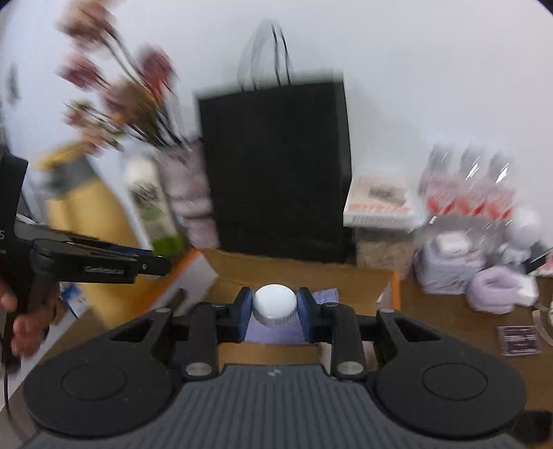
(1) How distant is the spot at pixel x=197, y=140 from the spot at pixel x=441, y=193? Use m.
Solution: approx. 0.444 m
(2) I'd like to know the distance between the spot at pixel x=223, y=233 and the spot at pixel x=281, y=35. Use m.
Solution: approx. 0.399 m
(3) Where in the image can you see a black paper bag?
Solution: x=277, y=166
